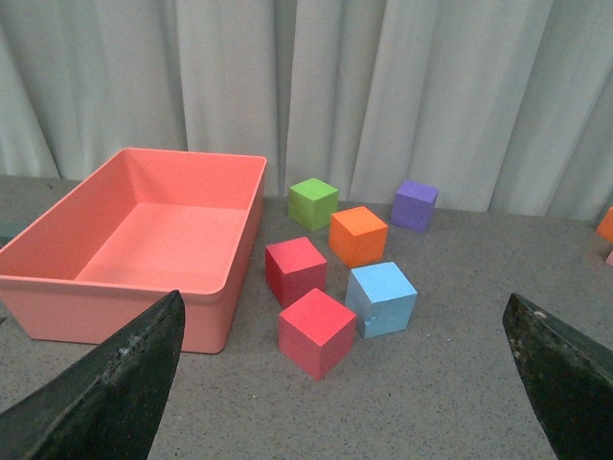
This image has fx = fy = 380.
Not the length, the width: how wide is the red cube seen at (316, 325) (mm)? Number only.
83

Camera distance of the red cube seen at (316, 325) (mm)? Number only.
387

